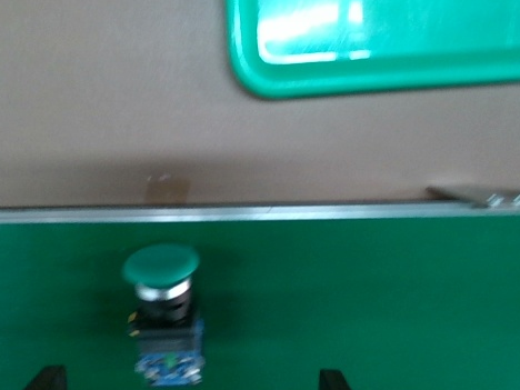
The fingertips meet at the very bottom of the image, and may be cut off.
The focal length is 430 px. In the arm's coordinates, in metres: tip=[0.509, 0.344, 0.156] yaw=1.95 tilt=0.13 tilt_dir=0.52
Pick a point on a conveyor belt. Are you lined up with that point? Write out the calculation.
Conveyor belt: pixel (367, 323)
Spot straight below the gripper: (202, 288)
Error right in the image: about 0.100 m
Error up in the image: about -0.026 m
Image right, in the arm's axes = (cos(yaw), sin(yaw)) = (cos(1.95), sin(1.95)) = (-0.370, 0.929)
Image up, in the arm's axes = (-sin(yaw), cos(yaw)) = (-0.929, -0.370)
Move = error right * image right + error up * image up = 0.100 * (-0.370, 0.929) + (-0.026) * (-0.929, -0.370) = (-0.013, 0.103) m
Goal = tip + move = (0.509, 0.344) + (-0.013, 0.103) = (0.496, 0.447) m
Distance to move = sqrt((-0.013)^2 + 0.103^2) = 0.104 m
Lined up (within 0.02 m)? 0.104 >= 0.02, so no
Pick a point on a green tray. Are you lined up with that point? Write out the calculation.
Green tray: pixel (400, 22)
Spot straight below the gripper: (202, 288)
Error right in the image: about 0.133 m
Error up in the image: about 0.158 m
Image right, in the arm's axes = (cos(yaw), sin(yaw)) = (cos(1.95), sin(1.95)) = (-0.370, 0.929)
Image up, in the arm's axes = (-sin(yaw), cos(yaw)) = (-0.929, -0.370)
Move = error right * image right + error up * image up = 0.133 * (-0.370, 0.929) + 0.158 * (-0.929, -0.370) = (-0.196, 0.065) m
Goal = tip + move = (0.509, 0.344) + (-0.196, 0.065) = (0.313, 0.409) m
Distance to move = sqrt((-0.196)^2 + 0.065^2) = 0.206 m
Lined up (within 0.02 m)? 0.206 >= 0.02, so no
